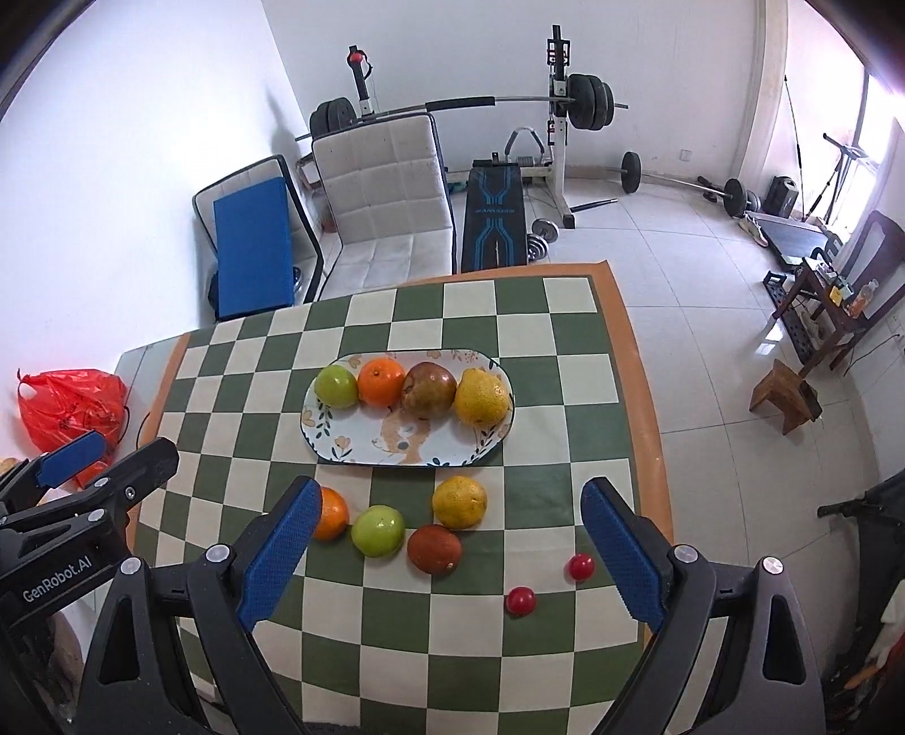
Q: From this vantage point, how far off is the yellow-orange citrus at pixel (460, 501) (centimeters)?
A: 33.8
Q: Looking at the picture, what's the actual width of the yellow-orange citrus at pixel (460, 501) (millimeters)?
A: 59
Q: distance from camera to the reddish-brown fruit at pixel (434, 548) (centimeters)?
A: 31.9
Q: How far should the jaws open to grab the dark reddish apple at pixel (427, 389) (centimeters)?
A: 6.2
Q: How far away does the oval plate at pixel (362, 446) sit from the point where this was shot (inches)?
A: 16.8
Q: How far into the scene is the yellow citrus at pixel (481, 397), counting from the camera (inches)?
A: 14.6
